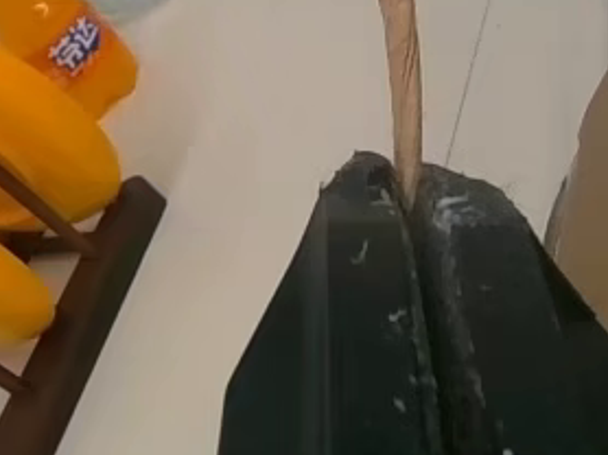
Query: For this image, determine the depth of the point at <204, 3>. Answer in centimeters. Digits only.
Result: 57.2
Query: Need depth of the point at <434, 191> from the camera. Answer in centimeters. Digits only.
Result: 8.3
Query: Is the point at <348, 261> farther from the camera than the point at <114, 239>? (yes/no)
Result: no
Query: Distance from the point at <364, 184> to the point at <434, 191>? Answer in centimeters. Digits only.
Result: 0.7
Query: Check: the point at <547, 40> nearer than 86 cm to camera? (yes/no)
Result: yes
Query: Which is the far one, the point at <364, 184> or the point at <12, 383>?
Result: point at <12, 383>
Query: Distance, the point at <547, 40> to the point at <12, 383>? Answer in centimeters. Digits only.
Result: 27.7
